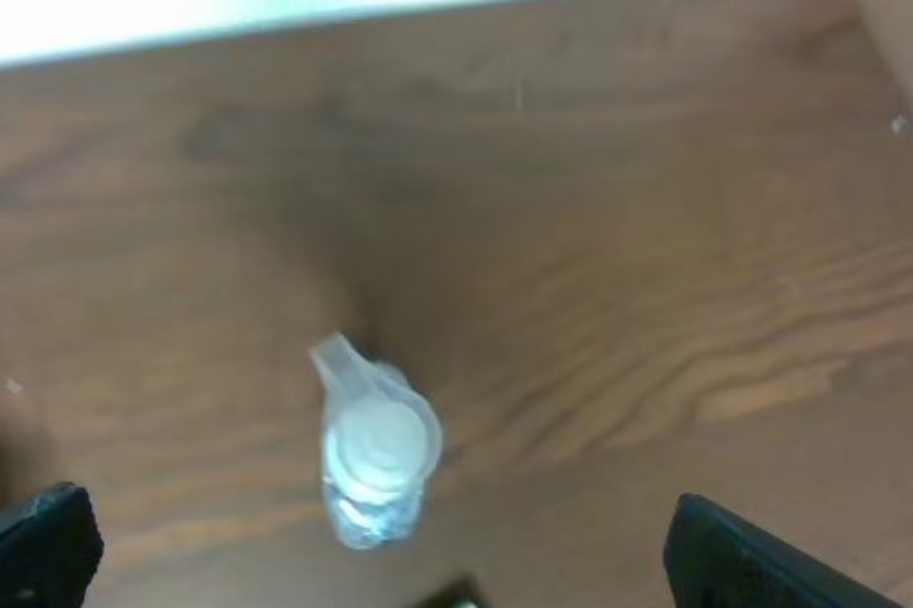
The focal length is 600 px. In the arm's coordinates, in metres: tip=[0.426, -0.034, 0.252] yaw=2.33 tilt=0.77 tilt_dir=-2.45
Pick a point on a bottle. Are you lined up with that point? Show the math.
Bottle: pixel (380, 423)
Spot straight below the gripper: (346, 532)
Gap right in the image ≈ 0.008 m
Gap up in the image ≈ 0.035 m
Image right, in the arm's axes = (cos(yaw), sin(yaw)) = (cos(2.33), sin(2.33)) = (-0.688, 0.725)
Image up, in the arm's axes = (-sin(yaw), cos(yaw)) = (-0.725, -0.688)
Move = gap right × image right + gap up × image up = 0.008 × (-0.688, 0.725) + 0.035 × (-0.725, -0.688) = (-0.031, -0.018) m
New position = tip + move = (0.426, -0.034) + (-0.031, -0.018) = (0.395, -0.052) m
Length of the move = √((-0.031)² + (-0.018)²) = 0.036 m
Lined up (within 0.02 m)? 0.036 ≥ 0.02, so no
